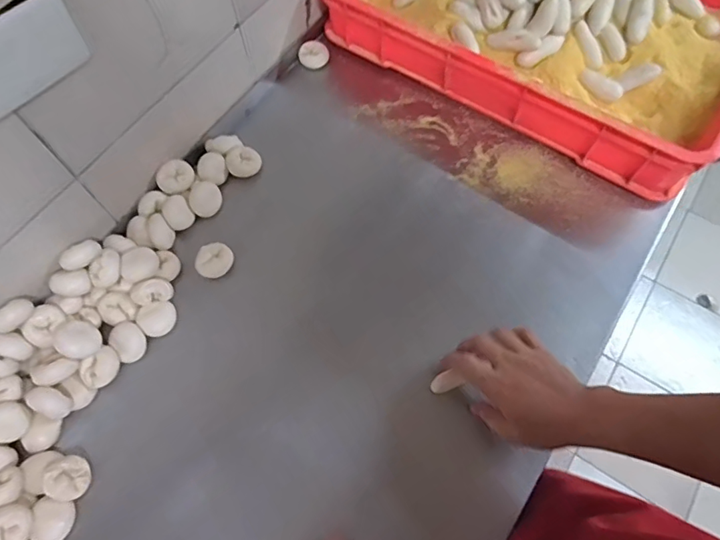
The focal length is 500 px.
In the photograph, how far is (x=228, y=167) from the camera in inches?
28.06

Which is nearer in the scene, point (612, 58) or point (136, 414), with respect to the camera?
point (136, 414)

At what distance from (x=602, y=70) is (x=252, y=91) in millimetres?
535

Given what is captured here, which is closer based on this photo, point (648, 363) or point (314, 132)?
point (314, 132)

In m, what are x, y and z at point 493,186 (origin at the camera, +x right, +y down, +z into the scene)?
(0.190, -0.119, 0.710)

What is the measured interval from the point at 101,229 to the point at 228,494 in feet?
1.233

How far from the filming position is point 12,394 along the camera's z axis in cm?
56.7

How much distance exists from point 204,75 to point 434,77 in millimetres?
336

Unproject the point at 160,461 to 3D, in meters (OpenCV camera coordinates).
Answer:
(-0.235, 0.225, 0.583)

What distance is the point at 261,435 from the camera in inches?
23.43

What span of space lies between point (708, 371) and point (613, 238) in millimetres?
1077

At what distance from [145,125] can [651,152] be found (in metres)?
0.637

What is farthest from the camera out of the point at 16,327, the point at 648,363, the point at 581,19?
the point at 648,363

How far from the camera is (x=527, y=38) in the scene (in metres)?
0.711

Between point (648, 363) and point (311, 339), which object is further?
point (648, 363)

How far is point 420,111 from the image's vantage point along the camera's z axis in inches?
30.48

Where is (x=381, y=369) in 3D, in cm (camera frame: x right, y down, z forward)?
(2.7, 12.4, 61.8)

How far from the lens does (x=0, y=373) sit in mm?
561

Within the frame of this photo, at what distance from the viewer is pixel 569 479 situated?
648 millimetres

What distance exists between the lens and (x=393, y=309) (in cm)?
64.7

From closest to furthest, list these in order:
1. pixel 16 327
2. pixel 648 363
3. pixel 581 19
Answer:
pixel 16 327
pixel 581 19
pixel 648 363

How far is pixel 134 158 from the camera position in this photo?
25.07 inches

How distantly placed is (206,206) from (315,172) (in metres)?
0.162
